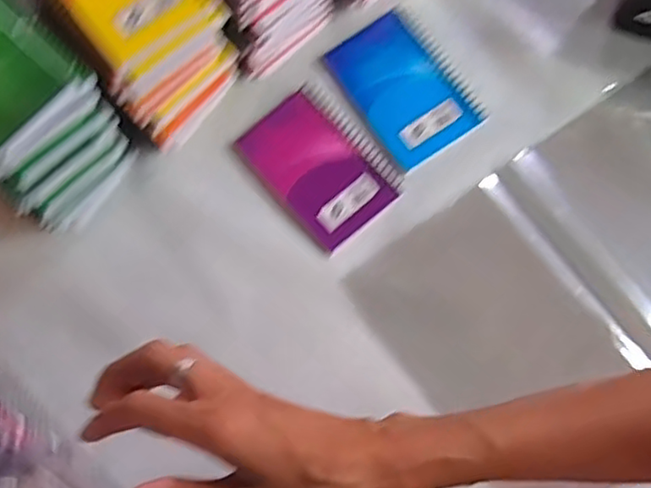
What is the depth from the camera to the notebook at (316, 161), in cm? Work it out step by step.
Edges: (270, 111), (368, 224)
True size across the line of sight ≈ 12.6 cm
Size in pixels = √((368 − 270)² + (224 − 111)²) = 150 px
Focal length ≈ 640 px
Distance = focal length × true size / size in pixels = 640 × 12.6 / 150 = 53.8 cm
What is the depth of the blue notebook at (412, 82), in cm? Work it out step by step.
Edges: (357, 31), (445, 149)
True size across the line of sight ≈ 12.5 cm
Size in pixels = √((445 − 357)² + (149 − 31)²) = 147 px
Distance = focal length × true size / size in pixels = 640 × 12.5 / 147 = 54.4 cm
